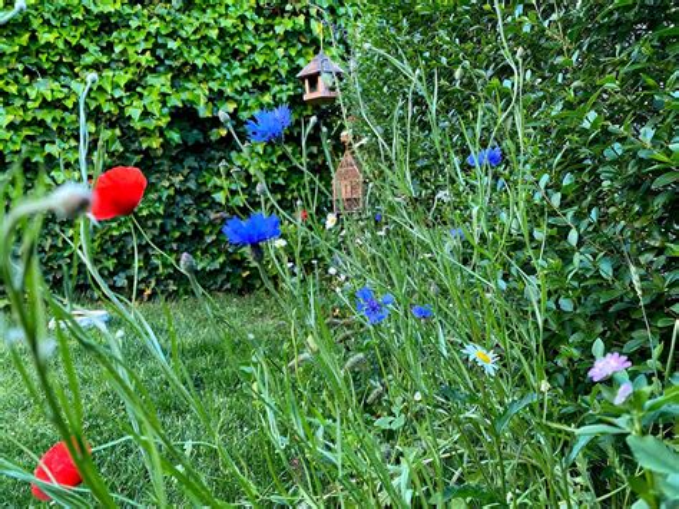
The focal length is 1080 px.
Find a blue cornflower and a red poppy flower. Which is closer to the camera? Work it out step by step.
Blue cornflower: pixel (252, 230), depth ~ 98.8 cm
Red poppy flower: pixel (56, 471), depth ~ 86.8 cm
Depths: 86.8 < 98.8
Closer: red poppy flower
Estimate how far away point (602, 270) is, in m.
1.125
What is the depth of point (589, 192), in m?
1.184
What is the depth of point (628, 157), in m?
1.113
